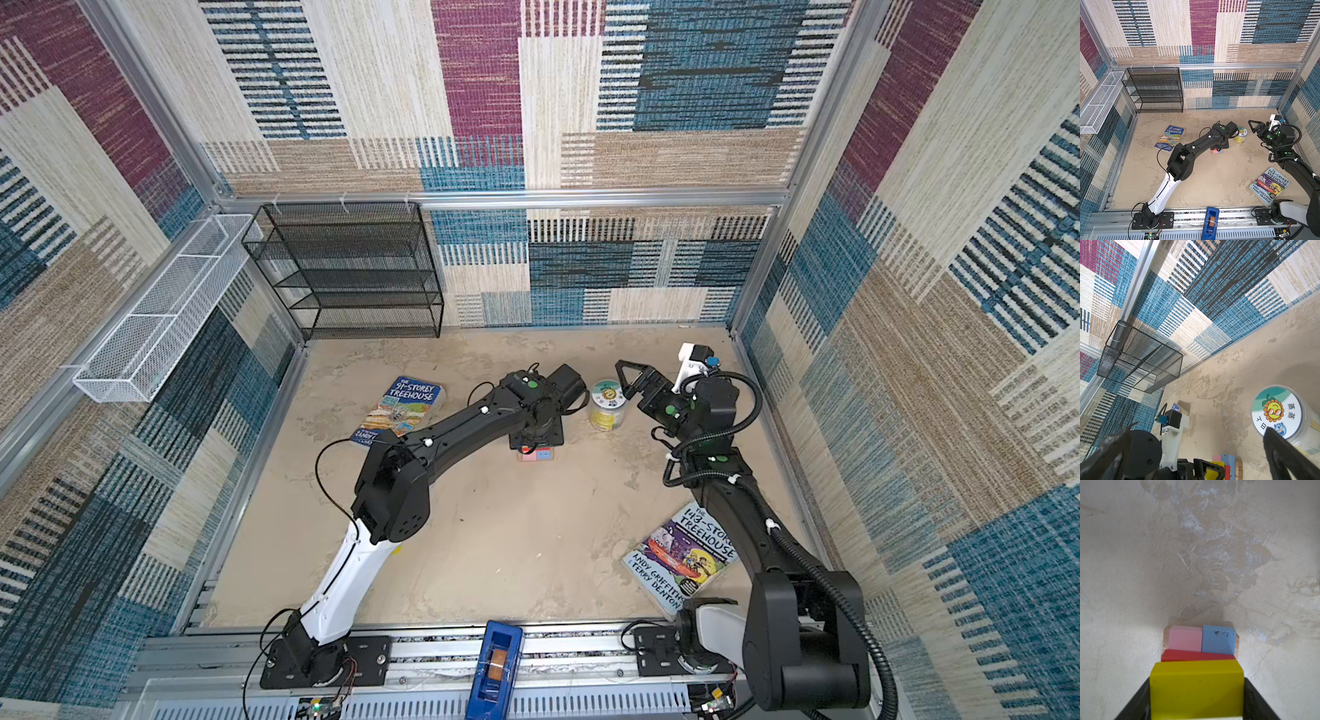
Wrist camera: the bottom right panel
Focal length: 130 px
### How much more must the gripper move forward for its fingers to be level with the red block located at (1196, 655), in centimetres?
roughly 1.7 cm

